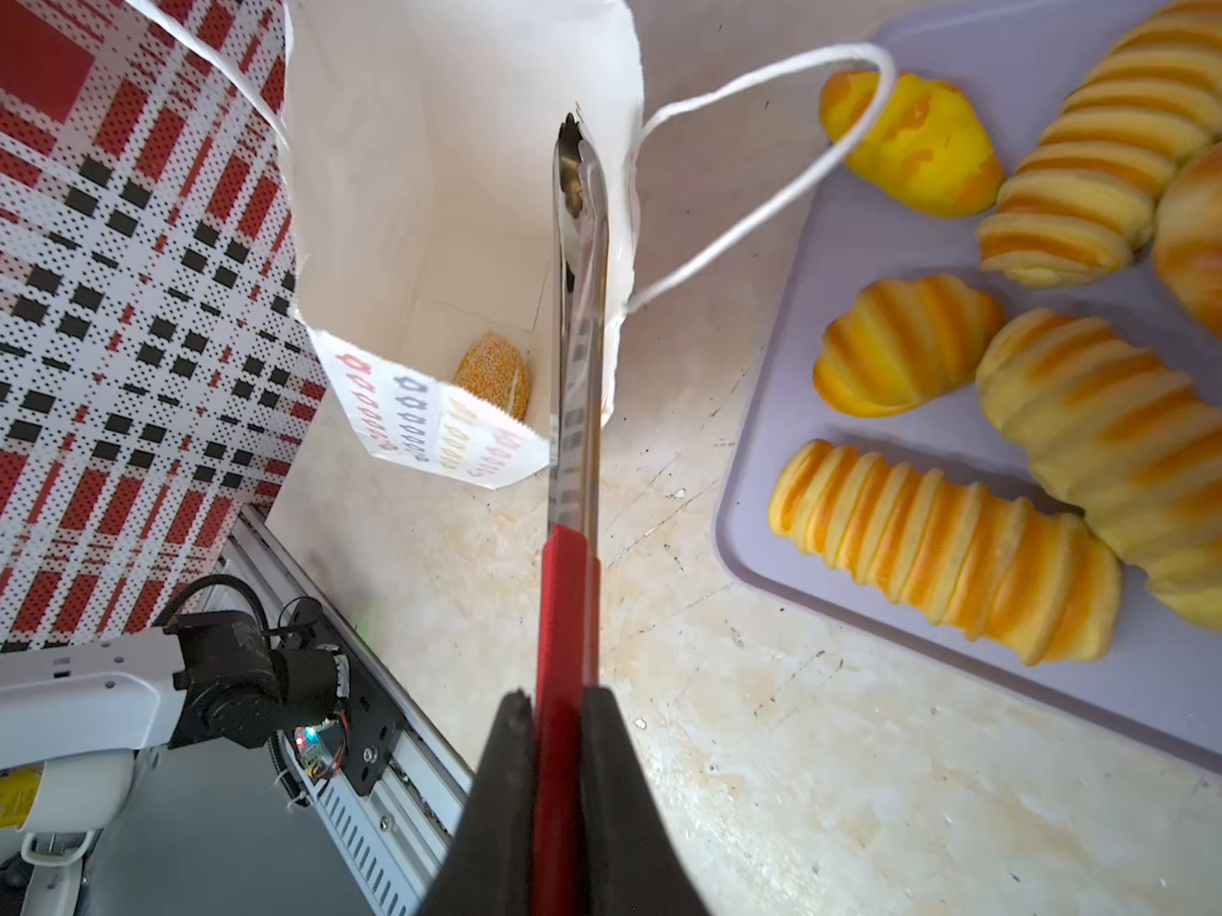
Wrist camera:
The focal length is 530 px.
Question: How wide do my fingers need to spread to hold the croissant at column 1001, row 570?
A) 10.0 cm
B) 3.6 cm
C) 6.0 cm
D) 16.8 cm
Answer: C) 6.0 cm

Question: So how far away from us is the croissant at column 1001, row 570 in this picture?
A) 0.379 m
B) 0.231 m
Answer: B) 0.231 m

